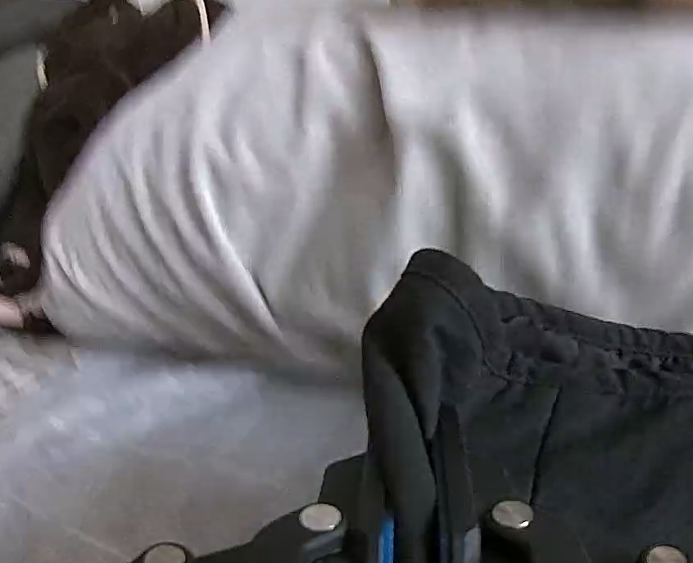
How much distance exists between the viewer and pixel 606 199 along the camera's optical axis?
0.201 metres

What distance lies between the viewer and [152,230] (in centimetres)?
30.3

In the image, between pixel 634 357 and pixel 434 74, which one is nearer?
pixel 634 357

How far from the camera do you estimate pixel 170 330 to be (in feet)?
1.098

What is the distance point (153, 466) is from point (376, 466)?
8.09 inches

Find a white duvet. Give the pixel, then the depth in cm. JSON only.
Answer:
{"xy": [557, 184], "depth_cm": 21.3}

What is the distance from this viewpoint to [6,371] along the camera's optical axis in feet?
1.365

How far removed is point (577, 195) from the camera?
20.7 centimetres

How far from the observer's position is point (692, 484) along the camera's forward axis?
0.506 feet

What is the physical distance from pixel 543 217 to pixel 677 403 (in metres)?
0.108

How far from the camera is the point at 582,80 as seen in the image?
0.730 ft

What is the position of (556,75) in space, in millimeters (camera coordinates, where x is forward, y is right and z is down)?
(231, 107, -110)

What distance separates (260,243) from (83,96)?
1.855 ft

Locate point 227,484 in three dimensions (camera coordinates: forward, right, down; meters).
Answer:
(0.236, -0.063, 0.102)

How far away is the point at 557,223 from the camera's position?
212 mm

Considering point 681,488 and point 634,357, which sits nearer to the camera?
point 681,488

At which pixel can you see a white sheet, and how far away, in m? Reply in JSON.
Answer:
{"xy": [146, 452], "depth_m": 0.261}

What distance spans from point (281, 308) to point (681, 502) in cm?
22.8

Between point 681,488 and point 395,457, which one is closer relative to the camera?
point 395,457
